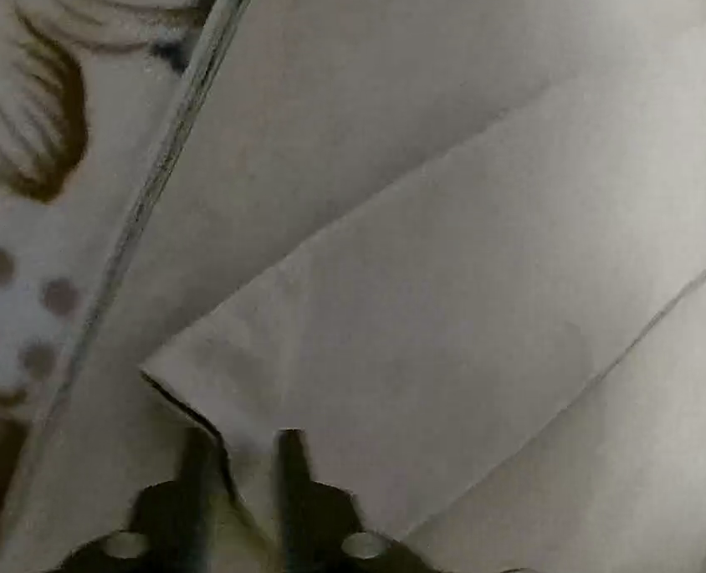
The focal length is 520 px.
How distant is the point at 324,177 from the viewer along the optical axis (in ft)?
0.486

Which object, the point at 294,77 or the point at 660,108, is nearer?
the point at 294,77

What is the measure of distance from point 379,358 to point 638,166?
140 mm

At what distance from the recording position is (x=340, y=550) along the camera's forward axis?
7.8 cm

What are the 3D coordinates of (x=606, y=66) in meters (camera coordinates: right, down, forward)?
(0.110, -0.090, 0.183)

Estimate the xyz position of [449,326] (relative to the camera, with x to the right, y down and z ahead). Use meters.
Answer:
(0.031, 0.013, 0.165)

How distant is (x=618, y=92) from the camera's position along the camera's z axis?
0.186 meters

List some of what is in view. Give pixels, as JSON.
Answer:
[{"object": "patterned bedspread", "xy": [12, 22]}]

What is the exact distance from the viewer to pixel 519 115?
171 mm

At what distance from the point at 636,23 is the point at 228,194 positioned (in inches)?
7.92

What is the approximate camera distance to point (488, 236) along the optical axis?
0.555 ft

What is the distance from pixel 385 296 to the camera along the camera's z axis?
6.19 inches

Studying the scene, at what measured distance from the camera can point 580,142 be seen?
0.593 feet

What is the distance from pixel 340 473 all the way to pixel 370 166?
92 millimetres

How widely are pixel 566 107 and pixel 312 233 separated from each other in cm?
11.3

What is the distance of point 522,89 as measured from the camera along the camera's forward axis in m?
0.172
